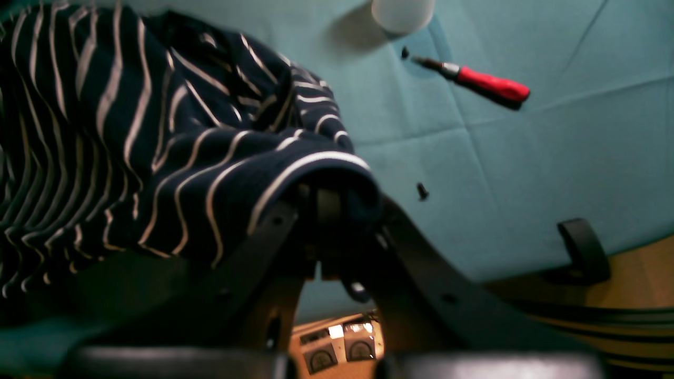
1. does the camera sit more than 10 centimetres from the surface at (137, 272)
yes
